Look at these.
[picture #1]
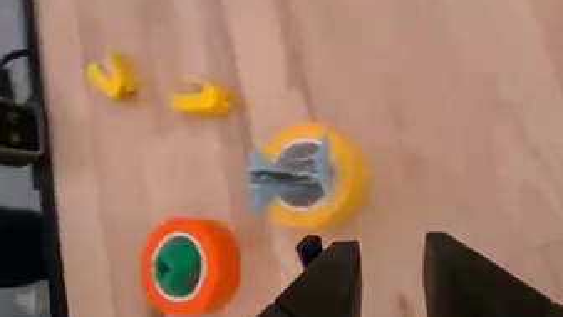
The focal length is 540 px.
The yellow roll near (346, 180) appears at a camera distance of 29.5 centimeters.
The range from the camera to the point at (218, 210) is 36.5 centimeters.
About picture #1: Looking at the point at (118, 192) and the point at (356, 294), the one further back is the point at (118, 192).
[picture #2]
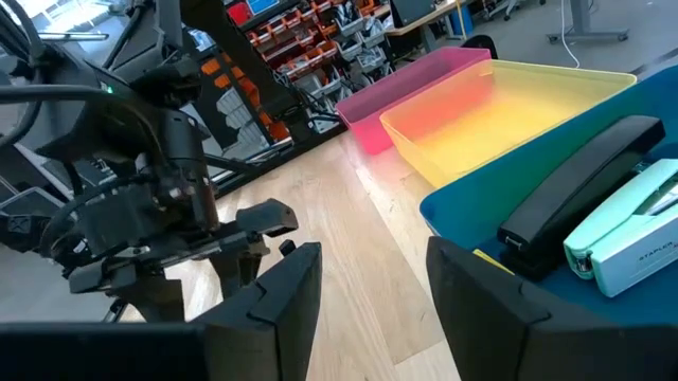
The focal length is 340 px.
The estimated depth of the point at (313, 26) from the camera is 221.5 centimeters.
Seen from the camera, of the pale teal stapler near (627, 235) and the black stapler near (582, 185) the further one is the black stapler.
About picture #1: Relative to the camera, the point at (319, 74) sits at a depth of 34.3 centimeters.
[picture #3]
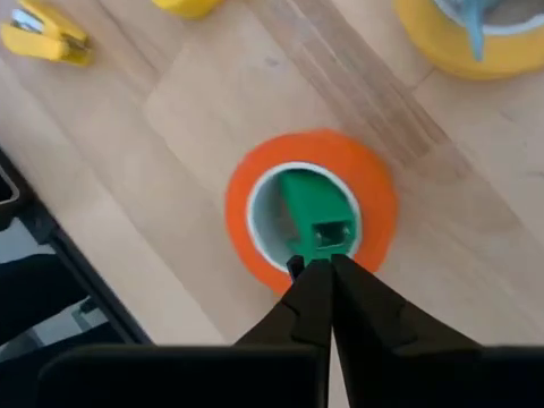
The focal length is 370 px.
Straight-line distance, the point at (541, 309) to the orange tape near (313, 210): 9.2 centimeters.
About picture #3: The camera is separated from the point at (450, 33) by 9.7 centimeters.
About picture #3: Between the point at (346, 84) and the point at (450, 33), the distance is 4.4 centimeters.
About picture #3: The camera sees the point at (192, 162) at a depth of 17.0 centimeters.
